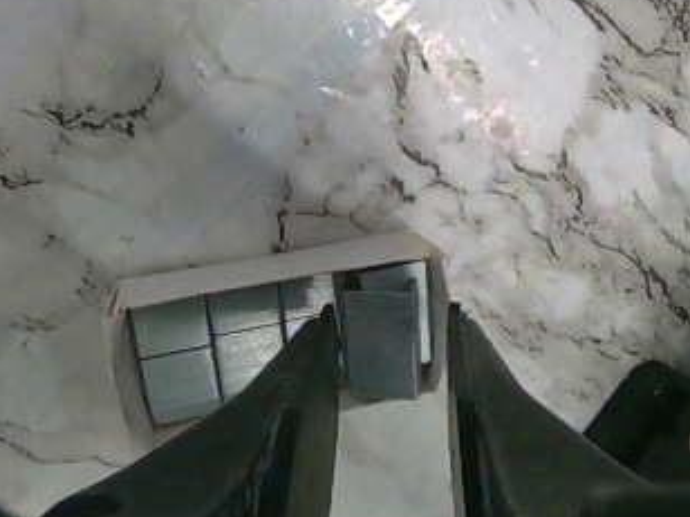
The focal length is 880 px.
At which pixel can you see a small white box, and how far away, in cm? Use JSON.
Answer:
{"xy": [153, 289], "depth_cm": 15.3}

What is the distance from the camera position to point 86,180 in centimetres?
14.7

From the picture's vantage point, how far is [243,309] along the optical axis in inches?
6.09

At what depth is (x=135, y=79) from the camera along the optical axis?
0.466ft

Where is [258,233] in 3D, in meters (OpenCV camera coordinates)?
(-0.015, -0.005, 0.159)

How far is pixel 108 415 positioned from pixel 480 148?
0.084m

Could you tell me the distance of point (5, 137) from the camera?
14.1 cm

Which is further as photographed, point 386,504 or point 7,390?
point 386,504

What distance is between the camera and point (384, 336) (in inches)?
6.13

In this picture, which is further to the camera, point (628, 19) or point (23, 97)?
point (628, 19)

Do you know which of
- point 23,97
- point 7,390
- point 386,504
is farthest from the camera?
point 386,504

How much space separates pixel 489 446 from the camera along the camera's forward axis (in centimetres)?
8.9

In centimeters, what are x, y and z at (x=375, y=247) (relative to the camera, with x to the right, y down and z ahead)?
(0.6, -0.2, 16.1)

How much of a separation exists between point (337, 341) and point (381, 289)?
0.012 meters

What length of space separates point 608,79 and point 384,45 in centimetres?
4.6

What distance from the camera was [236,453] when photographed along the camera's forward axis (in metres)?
0.091

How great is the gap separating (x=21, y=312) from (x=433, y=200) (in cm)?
7.5

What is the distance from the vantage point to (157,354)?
0.154m
